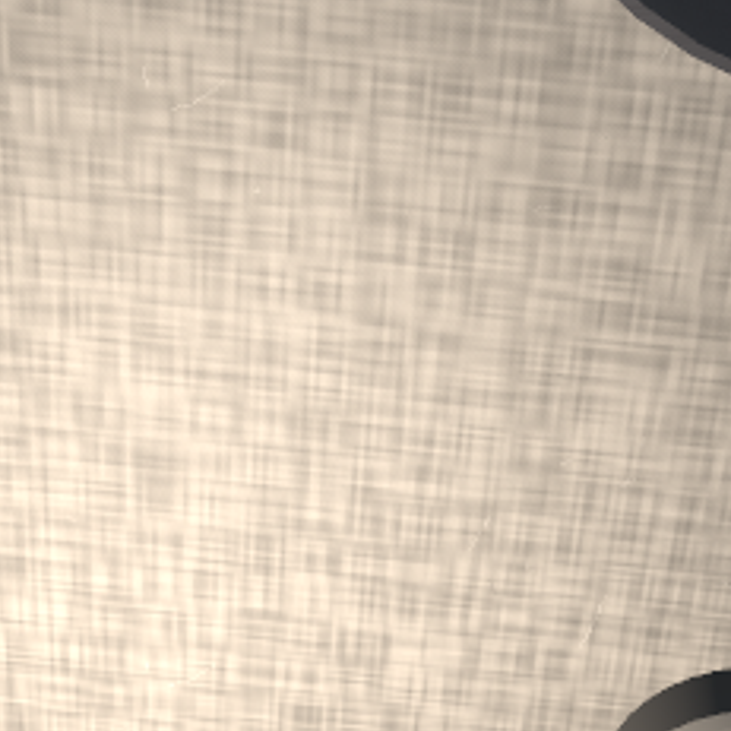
1. Quick one: depth of the point at (x=393, y=207) (centimetres)? A rough figure will do. Digits only.
38
2. How much distance lies between the point at (x=523, y=694) and the point at (x=393, y=207), point to point (centimetres)? A rough figure will do. Digits only.
16
3. What is the distance between the camera and the point at (x=523, y=694) (centimetres)? A rough figure will do. Digits only.
46
4. what depth is the point at (x=52, y=115) at
Give it in centimetres. A rough figure will do. Digits only.
38
5. Guess how far the point at (x=52, y=381) is from the lens. Give it in centimetres. A rough figure will do. Digits only.
42
